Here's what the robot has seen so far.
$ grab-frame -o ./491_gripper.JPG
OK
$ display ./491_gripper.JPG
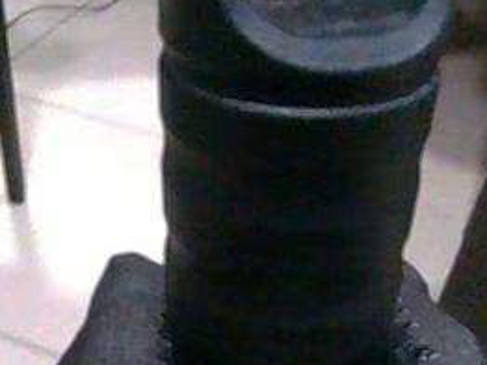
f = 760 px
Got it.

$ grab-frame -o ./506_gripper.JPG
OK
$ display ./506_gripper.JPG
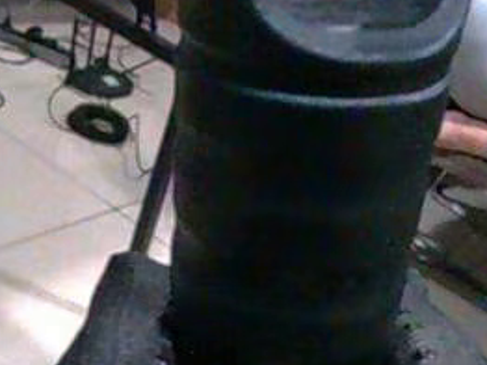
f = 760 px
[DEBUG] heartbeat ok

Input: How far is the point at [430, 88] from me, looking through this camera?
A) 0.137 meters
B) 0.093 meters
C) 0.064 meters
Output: C) 0.064 meters
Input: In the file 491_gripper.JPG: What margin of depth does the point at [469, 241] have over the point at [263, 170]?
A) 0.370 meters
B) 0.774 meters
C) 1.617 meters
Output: B) 0.774 meters
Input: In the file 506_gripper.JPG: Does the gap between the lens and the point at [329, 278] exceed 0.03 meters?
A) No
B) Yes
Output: B) Yes
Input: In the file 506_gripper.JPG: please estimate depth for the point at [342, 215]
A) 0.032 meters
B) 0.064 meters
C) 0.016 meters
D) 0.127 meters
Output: B) 0.064 meters
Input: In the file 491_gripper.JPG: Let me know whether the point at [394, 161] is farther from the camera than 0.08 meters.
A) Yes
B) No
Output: B) No
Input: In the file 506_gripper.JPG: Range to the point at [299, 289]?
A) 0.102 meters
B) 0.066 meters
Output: B) 0.066 meters
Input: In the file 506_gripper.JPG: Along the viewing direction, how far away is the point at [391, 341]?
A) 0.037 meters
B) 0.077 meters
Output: B) 0.077 meters
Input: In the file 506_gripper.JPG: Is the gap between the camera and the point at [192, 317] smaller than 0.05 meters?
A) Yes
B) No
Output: B) No
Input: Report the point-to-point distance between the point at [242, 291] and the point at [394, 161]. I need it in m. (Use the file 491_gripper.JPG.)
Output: 0.017 meters
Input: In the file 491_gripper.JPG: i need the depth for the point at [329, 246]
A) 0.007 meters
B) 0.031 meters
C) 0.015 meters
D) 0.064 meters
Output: D) 0.064 meters
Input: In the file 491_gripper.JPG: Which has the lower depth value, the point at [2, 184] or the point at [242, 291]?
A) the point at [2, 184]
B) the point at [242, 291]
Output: B) the point at [242, 291]
